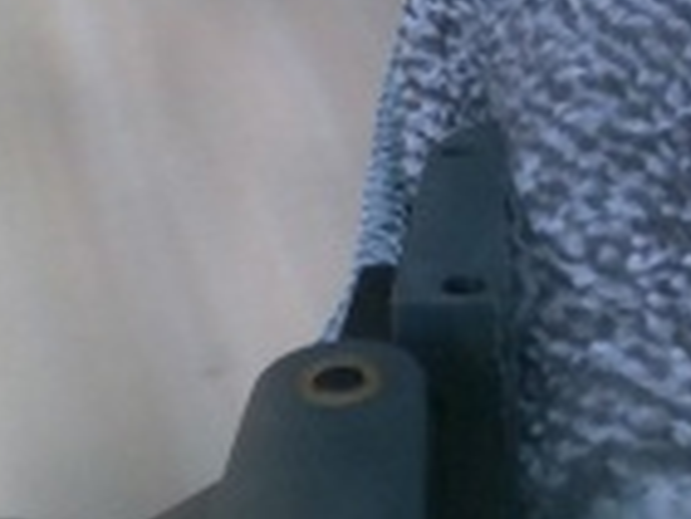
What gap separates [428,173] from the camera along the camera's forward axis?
92 mm

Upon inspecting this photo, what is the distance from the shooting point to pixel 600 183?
86 millimetres

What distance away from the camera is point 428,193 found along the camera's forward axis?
8.9 centimetres

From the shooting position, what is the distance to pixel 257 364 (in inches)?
7.83

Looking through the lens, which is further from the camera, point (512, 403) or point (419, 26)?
point (419, 26)

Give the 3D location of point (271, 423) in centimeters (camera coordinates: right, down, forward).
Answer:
(-0.4, 1.0, 7.0)

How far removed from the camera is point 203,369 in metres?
0.201

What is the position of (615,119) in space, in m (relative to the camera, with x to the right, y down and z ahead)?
(0.023, -0.012, 0.087)

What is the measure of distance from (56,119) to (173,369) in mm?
65

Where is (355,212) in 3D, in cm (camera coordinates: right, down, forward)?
(0.3, -0.9, 20.7)

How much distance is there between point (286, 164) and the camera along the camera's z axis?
21.6 cm

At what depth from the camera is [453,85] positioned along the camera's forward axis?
11.0 cm

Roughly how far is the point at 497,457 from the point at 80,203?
16.0 centimetres

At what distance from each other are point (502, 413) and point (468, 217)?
0.055 feet

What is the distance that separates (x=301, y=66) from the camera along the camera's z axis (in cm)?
22.6

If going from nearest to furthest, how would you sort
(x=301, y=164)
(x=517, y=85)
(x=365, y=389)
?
(x=365, y=389) < (x=517, y=85) < (x=301, y=164)

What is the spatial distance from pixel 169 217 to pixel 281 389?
147 millimetres

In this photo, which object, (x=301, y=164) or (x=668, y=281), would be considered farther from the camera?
(x=301, y=164)

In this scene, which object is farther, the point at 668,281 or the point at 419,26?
the point at 419,26

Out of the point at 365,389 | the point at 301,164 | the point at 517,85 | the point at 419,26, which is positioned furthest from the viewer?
the point at 301,164

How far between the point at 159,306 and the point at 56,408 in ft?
0.080

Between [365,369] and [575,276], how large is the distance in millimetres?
20

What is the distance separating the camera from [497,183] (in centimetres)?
8.9
